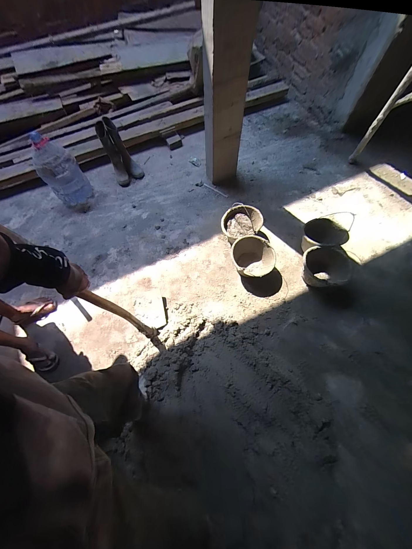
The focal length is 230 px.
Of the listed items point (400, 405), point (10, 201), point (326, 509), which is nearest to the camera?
point (326, 509)

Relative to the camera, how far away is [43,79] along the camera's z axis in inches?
75.59

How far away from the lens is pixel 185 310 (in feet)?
4.184

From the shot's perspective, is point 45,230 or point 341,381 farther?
point 45,230

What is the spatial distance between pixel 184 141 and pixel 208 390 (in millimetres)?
1893

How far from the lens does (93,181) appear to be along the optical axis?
1.796 metres

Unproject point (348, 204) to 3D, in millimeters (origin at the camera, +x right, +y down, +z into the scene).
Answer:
(1006, -494, 1591)

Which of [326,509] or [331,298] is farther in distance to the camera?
[331,298]

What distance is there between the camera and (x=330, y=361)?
3.911 ft

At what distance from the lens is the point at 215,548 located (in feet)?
2.680

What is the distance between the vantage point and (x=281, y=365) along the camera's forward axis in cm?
115.0

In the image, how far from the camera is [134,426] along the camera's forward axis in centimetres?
103.3

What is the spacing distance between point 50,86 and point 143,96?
775mm

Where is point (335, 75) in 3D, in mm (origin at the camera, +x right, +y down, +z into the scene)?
(971, -1494, 1686)

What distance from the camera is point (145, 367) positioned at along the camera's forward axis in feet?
3.809

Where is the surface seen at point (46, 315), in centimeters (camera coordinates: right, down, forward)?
(-92.6, 24.0, 130.5)

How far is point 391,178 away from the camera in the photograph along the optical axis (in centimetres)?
168.2

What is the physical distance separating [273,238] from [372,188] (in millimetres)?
871

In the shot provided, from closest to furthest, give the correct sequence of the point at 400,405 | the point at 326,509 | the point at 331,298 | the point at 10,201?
1. the point at 326,509
2. the point at 400,405
3. the point at 331,298
4. the point at 10,201

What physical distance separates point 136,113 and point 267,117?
116.5cm

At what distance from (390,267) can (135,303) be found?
62.20 inches

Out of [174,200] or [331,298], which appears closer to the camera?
[331,298]

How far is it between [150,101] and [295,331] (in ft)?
6.955
